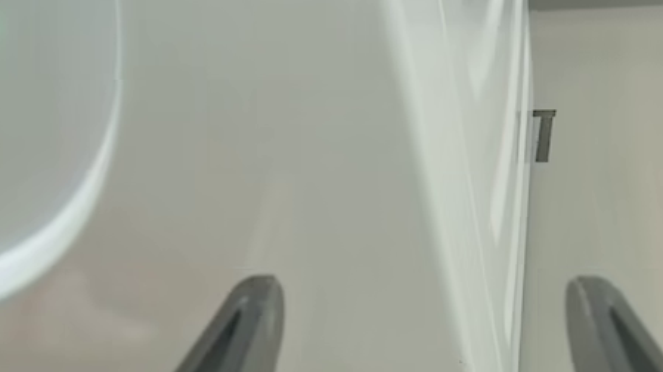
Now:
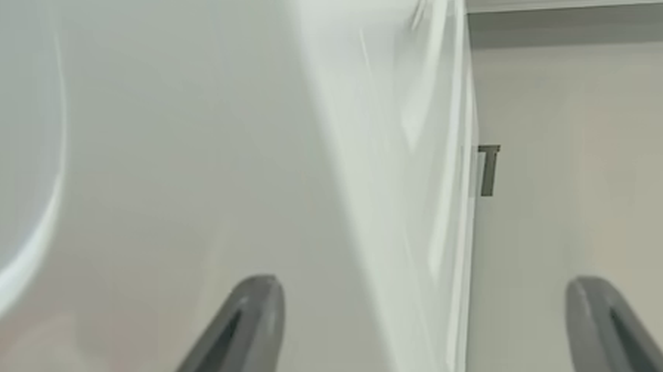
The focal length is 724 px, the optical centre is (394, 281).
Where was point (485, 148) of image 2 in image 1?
[540, 112]
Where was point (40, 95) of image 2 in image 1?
[92, 28]
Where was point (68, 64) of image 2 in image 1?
out of view
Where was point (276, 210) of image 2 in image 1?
[338, 154]
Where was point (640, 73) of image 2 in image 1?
out of view
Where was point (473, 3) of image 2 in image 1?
out of view
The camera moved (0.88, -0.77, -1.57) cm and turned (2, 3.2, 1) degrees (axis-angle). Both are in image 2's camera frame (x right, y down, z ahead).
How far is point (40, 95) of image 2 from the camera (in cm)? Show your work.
In image 1: (92, 28)
Lens distortion: small
Corrected for the turn = (92, 28) rotated by (-2, -3.2, -1) degrees = (43, 56)
Shift in y = 56 - 95 = -39 px
Pixels from centre = 56 - 281 = -225 px
Depth = (focal length · move down - pixels from centre · move ahead) / shift = (724 · (-0.77) - (-225) · (-1.57)) / (-39) = (-557.48 - 353.25) / (-39) = -910.73 / (-39) = 23.4 cm
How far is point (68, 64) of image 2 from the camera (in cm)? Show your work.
In image 1: out of view, so can't triangulate
Estimated depth ≈ 20.9 cm
